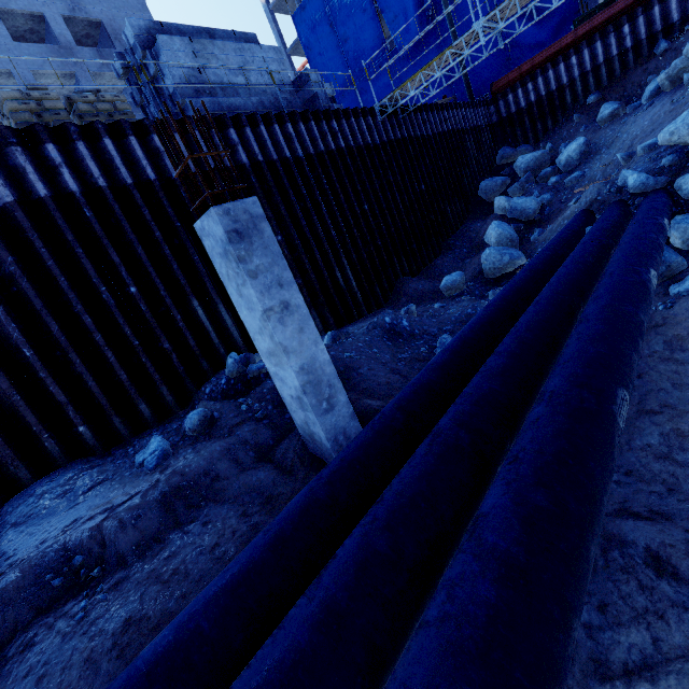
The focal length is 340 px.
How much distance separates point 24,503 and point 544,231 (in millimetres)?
15421

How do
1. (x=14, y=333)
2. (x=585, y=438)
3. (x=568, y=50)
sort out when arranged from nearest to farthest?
(x=585, y=438)
(x=14, y=333)
(x=568, y=50)

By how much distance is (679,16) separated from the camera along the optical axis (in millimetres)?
14227

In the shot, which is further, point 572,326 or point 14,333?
point 14,333

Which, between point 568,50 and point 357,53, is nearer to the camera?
point 568,50

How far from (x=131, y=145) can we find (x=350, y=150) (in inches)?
275

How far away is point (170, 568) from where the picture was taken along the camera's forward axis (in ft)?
13.1

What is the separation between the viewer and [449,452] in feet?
9.64

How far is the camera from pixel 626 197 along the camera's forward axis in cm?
963

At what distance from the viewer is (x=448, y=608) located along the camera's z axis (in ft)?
5.92

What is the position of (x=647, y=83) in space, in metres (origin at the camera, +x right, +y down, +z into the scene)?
(13.10, -11.28, 14.89)

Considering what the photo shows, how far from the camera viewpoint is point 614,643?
2994 mm

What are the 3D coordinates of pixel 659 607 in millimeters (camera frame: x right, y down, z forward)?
(2849, 2382, 3117)

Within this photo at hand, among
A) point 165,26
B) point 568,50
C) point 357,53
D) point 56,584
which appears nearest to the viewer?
point 56,584

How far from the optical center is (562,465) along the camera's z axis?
2367 millimetres

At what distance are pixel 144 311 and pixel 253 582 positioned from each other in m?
6.33

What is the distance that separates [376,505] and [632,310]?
3799 millimetres

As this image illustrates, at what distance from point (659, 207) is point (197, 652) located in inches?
422

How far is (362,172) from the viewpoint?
12.0 meters

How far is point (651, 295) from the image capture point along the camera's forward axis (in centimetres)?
463

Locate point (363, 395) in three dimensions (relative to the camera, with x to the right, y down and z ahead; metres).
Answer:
(0.33, 0.89, 6.01)

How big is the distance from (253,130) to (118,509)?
941cm

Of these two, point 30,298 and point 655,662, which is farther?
point 30,298
